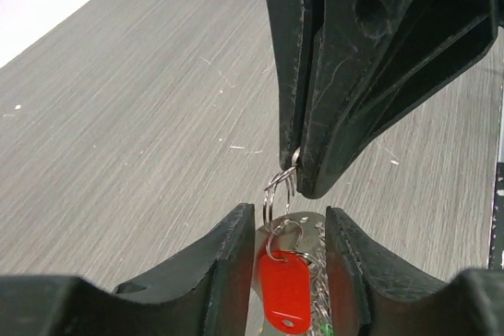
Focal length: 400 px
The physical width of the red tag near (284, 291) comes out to 0.020m.
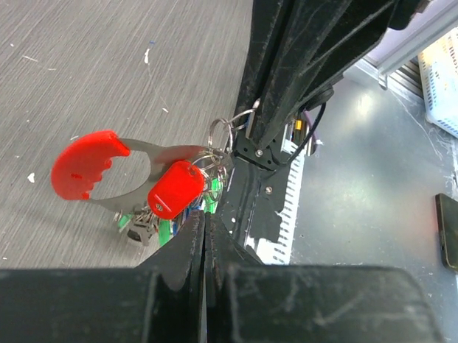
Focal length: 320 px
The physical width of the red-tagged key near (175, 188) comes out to 0.023m.
